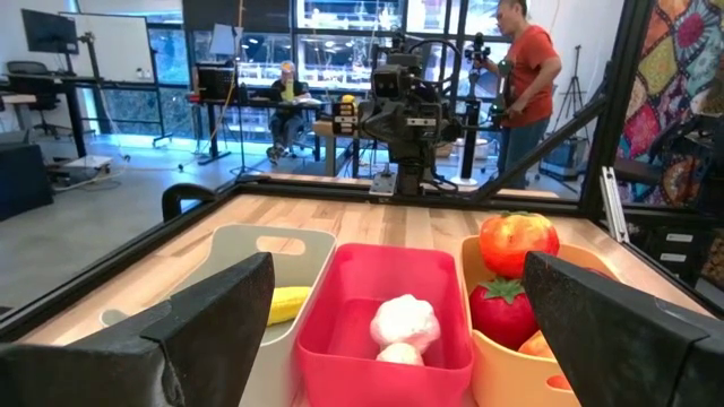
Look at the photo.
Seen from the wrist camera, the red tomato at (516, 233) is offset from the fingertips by 5.1 in right.
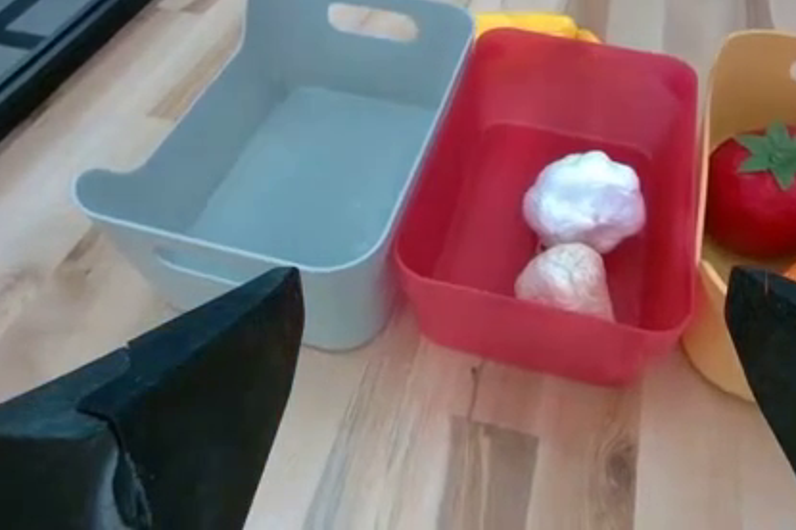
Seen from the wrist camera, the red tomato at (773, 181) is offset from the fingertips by 5.6 in right.
